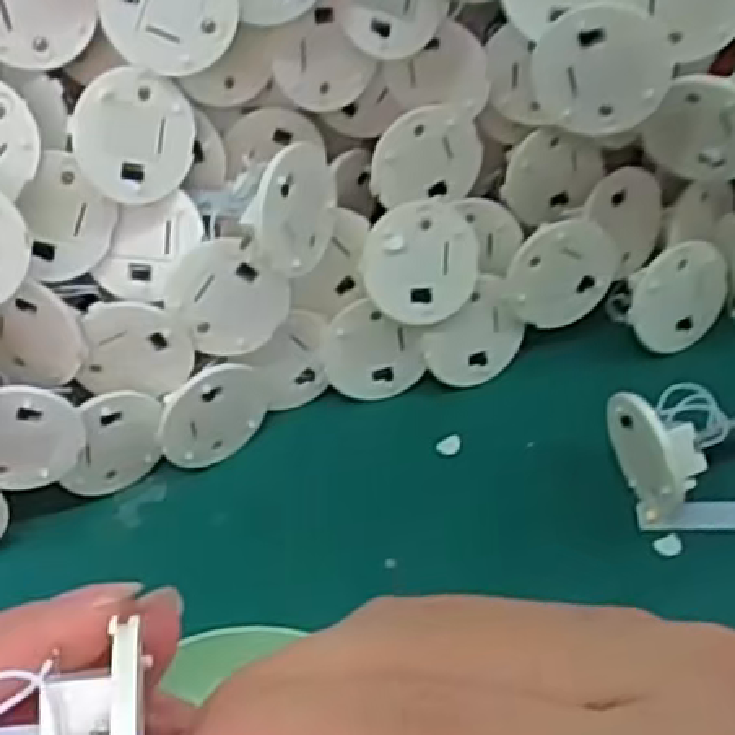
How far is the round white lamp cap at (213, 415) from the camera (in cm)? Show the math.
Edge pixels: (161, 414), (266, 414)
True size ≈ 3.4 cm
Apparent size = 266 - 161 = 105 px
Focal length ≈ 1030 px
Depth = focal length × true size / apparent size = 1030 × 3.4 / 105 = 33.4 cm
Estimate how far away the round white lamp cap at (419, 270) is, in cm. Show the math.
Edge pixels: (419, 199), (419, 326)
True size ≈ 4.1 cm
Apparent size = 326 - 199 = 127 px
Depth = focal length × true size / apparent size = 1030 × 4.1 / 127 = 33.3 cm
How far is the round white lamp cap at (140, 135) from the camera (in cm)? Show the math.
Edge pixels: (132, 66), (132, 205)
True size ≈ 4.1 cm
Apparent size = 205 - 66 = 139 px
Depth = focal length × true size / apparent size = 1030 × 4.1 / 139 = 30.4 cm
